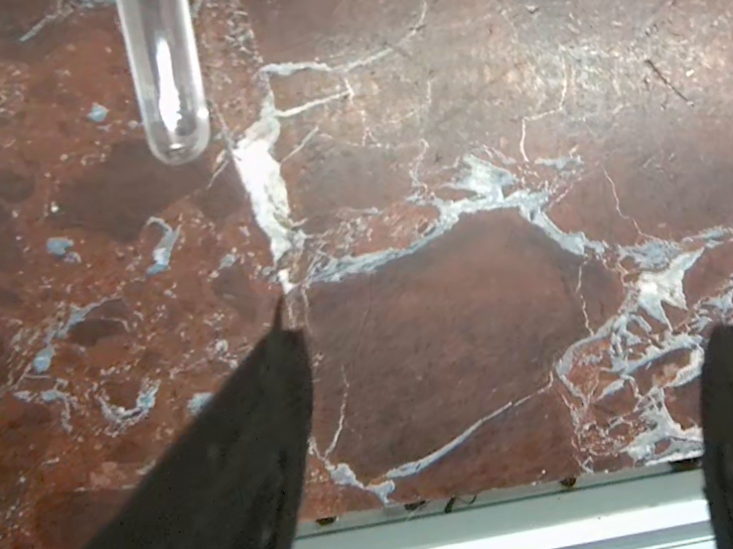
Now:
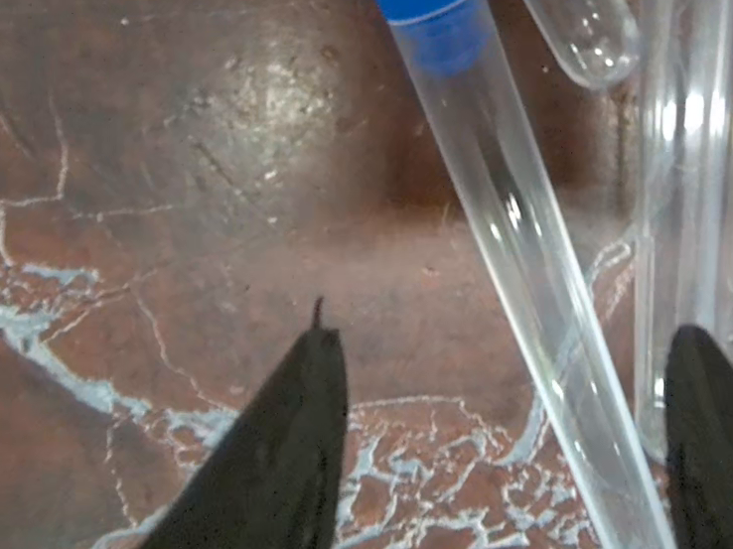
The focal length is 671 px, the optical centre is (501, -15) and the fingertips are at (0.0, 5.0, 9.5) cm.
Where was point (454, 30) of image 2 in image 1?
out of view
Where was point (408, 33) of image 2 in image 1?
out of view
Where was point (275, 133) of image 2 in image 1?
[694, 44]
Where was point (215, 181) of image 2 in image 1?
[656, 82]
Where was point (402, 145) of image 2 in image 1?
out of view
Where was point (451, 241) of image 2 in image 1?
out of view
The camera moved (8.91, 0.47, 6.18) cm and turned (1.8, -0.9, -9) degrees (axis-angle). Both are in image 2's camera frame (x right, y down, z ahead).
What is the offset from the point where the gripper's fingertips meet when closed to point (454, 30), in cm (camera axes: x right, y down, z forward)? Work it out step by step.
Match in image 1: out of view, so can't triangulate
Depth by eye ~ 9.7 cm
Right of the camera = (x - centre x) * depth / focal length = (454 - 501) * 9.7 / 671 = -0.7 cm
Down from the camera = (y - centre y) * depth / focal length = (30 - (-15)) * 9.7 / 671 = 0.7 cm
From the fingertips = (right, down, depth) - fingertips = (-0.7, 0.7, 9.7) - (0.0, 5.0, 9.5) = (-0.7, -4.3, 0.2) cm
Between the fingers? no
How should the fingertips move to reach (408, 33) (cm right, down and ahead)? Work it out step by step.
Match in image 1: out of view, so can't triangulate
Depth by eye ~ 9.8 cm
Right of the camera = (x - centre x) * depth / focal length = (408 - 501) * 9.8 / 671 = -1.4 cm
Down from the camera = (y - centre y) * depth / focal length = (33 - (-15)) * 9.8 / 671 = 0.7 cm
From the fingertips = (right, down, depth) - fingertips = (-1.4, 0.7, 9.8) - (0.0, 5.0, 9.5) = (-1.4, -4.3, 0.3) cm
Between the fingers? no
